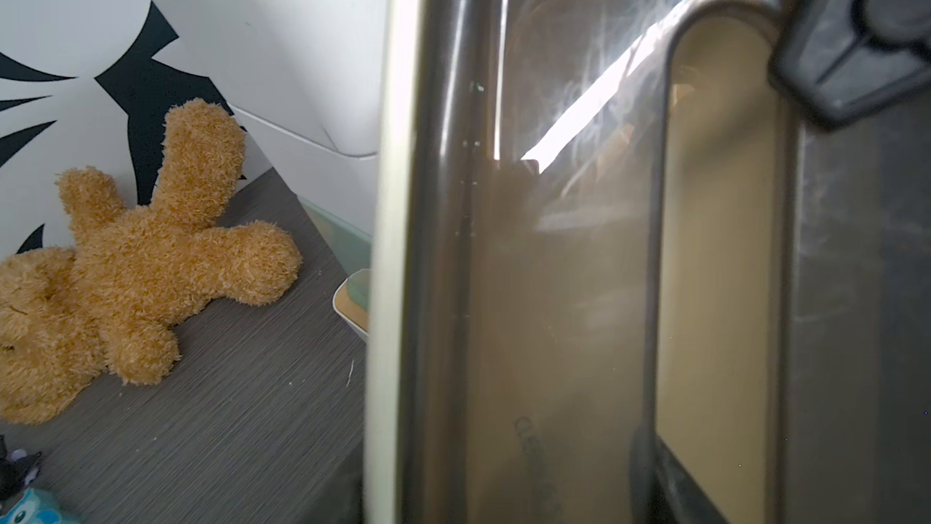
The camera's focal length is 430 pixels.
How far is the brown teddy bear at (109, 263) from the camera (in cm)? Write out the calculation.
Real span ~ 21.0 cm
Opposite edges: (59, 178), (170, 367)
Span in the image = sqrt((170 - 59)**2 + (367 - 178)**2) = 219 px
Depth = focal length * real span / span in the image = 430 * 21.0 / 219 = 41.2 cm
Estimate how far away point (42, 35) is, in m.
0.423
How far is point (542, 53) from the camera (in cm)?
8.2
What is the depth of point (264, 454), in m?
0.356
